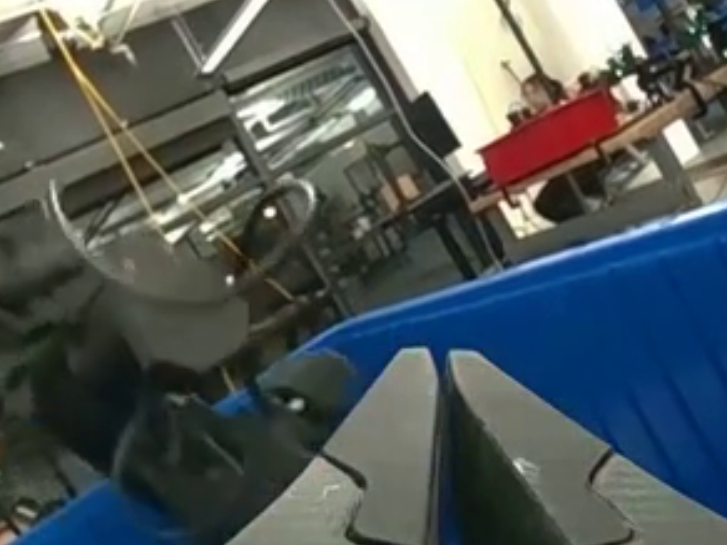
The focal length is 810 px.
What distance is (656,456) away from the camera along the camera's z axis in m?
0.413

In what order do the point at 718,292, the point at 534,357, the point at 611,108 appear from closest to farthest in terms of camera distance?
the point at 718,292
the point at 534,357
the point at 611,108

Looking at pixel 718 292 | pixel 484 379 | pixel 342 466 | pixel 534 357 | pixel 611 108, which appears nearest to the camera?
pixel 342 466

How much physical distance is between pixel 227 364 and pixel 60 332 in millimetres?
81

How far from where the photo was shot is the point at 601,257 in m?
0.394

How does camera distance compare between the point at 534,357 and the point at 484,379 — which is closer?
the point at 484,379

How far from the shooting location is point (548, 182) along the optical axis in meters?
3.596

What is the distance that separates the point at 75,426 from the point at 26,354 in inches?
1.69

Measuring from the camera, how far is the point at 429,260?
499.5 cm

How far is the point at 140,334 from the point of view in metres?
0.353

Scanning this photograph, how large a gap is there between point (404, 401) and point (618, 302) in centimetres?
32.7

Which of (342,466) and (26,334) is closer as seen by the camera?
(342,466)

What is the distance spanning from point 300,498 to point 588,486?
0.080ft

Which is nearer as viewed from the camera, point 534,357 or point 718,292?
point 718,292

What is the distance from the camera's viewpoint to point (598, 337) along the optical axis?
1.353ft

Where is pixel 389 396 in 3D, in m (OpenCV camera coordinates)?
(0.003, 0.013, 0.087)

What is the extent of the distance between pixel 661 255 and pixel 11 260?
312 mm

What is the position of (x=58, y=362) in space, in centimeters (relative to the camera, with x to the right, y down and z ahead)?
(-14.6, 4.3, 39.3)

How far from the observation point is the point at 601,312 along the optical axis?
0.404 meters

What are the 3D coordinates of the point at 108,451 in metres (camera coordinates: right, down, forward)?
(-0.126, 0.088, 0.407)

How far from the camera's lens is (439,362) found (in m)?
0.521

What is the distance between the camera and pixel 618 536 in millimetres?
61

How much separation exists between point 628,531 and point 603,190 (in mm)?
3725
